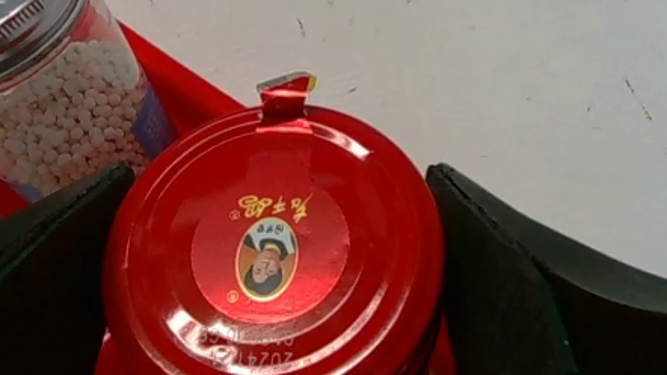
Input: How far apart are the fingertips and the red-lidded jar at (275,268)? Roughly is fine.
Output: approximately 2 in
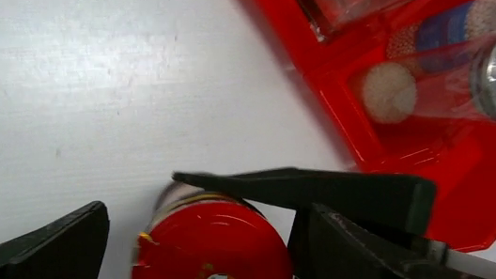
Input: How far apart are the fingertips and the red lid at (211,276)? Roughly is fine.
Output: approximately 1 in
